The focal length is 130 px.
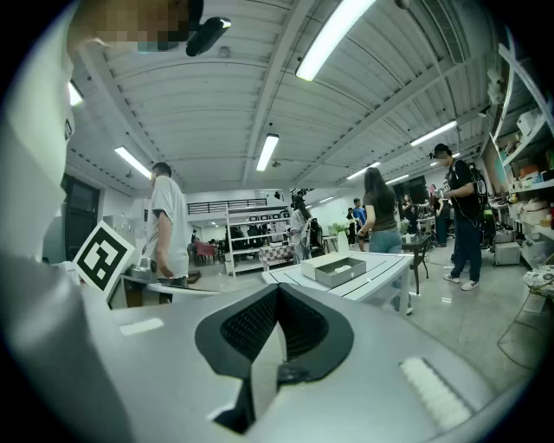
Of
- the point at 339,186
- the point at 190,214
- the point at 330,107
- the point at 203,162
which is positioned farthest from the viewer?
the point at 339,186

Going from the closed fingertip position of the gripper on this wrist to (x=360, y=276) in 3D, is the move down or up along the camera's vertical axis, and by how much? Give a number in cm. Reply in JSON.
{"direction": "down", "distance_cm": 21.4}

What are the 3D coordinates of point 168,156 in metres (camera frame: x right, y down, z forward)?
(-2.320, -1.347, 2.108)

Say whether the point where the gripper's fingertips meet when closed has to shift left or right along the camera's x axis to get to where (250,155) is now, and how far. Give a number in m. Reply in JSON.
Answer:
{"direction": "left", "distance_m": 0.588}

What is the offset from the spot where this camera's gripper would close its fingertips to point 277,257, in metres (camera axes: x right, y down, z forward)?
(-0.012, 0.643, 2.263)

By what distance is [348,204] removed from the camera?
14.624 ft

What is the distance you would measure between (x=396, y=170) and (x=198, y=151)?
20.186ft

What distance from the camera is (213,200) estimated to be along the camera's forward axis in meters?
4.109

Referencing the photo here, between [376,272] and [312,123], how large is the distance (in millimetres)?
2526

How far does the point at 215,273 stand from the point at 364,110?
17.348 feet

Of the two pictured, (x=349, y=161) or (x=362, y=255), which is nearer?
(x=362, y=255)

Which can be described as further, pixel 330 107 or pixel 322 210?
pixel 322 210

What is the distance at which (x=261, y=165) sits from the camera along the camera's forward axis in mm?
2735

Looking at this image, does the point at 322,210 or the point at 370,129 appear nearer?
the point at 370,129

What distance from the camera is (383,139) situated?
2306mm

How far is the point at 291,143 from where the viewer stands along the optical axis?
2581mm

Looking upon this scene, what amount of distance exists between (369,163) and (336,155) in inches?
55.66

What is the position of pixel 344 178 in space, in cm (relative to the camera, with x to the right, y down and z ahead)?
(251.0, -156.3, 450.8)

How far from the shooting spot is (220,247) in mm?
4161

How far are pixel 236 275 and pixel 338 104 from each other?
430.8 centimetres

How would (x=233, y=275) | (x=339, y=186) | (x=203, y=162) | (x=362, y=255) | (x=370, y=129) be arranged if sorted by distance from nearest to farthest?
1. (x=362, y=255)
2. (x=370, y=129)
3. (x=203, y=162)
4. (x=233, y=275)
5. (x=339, y=186)

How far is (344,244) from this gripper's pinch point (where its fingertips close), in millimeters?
869

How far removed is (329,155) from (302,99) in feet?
5.630

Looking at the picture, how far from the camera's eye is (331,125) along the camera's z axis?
2069 mm

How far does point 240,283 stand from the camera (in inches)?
108.83

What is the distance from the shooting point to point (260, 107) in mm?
1423

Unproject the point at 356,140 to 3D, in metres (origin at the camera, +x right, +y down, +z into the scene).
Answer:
(1.768, -1.809, 2.450)
